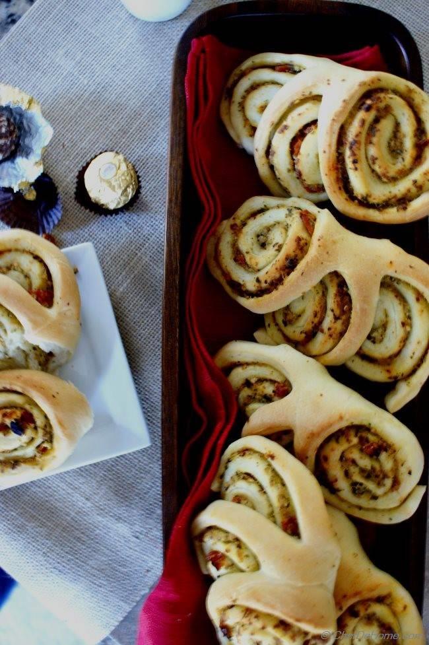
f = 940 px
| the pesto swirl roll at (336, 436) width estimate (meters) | 0.068 |
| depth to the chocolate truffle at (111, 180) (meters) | 0.519 |
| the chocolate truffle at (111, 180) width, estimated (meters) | 0.029 |
